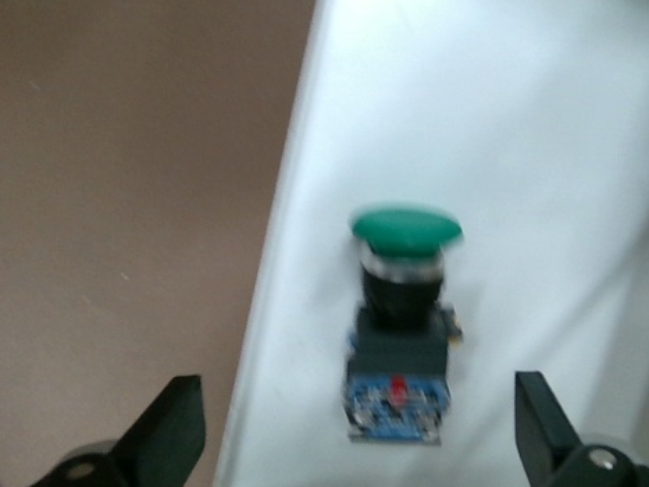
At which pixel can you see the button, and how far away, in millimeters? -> 402,319, 260mm
